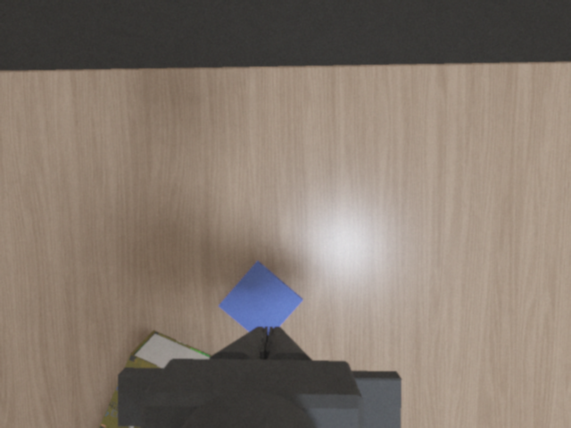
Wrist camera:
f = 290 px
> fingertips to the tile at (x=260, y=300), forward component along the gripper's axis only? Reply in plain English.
Something like 6.2 centimeters.
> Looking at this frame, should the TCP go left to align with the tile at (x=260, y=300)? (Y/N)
Y.
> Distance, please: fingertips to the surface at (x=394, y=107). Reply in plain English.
I estimate 18.7 centimeters.
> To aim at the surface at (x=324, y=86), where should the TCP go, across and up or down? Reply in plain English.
3.9 centimeters to the right and 16.7 centimeters up to line up with the surface at (x=324, y=86).
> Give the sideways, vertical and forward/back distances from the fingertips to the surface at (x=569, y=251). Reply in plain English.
23.4 centimeters to the right, 4.0 centimeters up and 6.4 centimeters forward in the hand's frame.
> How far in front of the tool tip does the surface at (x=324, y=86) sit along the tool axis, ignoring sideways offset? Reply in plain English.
5.8 centimeters in the pointing direction.
